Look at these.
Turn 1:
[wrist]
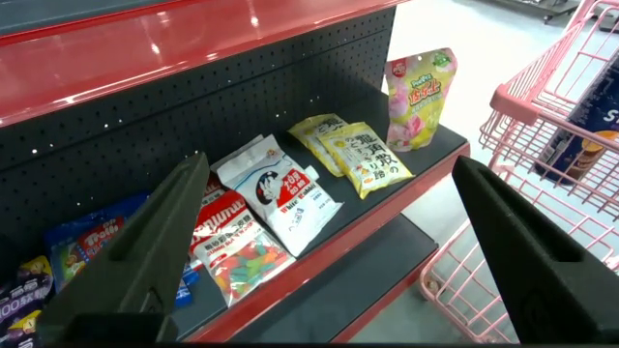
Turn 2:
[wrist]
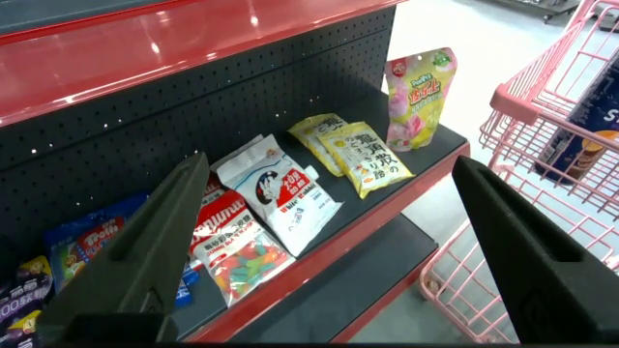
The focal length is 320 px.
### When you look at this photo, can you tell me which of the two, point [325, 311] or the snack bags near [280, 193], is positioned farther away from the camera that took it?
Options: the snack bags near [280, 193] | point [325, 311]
point [325, 311]

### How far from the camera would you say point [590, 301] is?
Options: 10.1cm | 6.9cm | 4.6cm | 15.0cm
6.9cm

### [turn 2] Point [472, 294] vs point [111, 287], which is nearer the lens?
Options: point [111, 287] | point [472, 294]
point [111, 287]

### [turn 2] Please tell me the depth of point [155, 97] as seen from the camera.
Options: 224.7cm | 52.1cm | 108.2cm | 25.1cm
52.1cm

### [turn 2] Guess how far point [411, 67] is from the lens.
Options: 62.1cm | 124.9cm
62.1cm

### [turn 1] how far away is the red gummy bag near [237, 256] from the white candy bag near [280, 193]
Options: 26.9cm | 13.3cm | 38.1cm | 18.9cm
13.3cm

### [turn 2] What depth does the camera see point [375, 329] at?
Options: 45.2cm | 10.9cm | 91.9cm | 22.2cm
91.9cm

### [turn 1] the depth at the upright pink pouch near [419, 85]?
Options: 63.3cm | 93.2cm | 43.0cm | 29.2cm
63.3cm

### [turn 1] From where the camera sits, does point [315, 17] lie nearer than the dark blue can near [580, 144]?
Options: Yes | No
Yes

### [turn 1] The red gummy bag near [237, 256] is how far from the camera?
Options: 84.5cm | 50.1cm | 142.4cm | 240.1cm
50.1cm

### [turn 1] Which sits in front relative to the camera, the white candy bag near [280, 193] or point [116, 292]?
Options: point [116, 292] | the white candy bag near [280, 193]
point [116, 292]

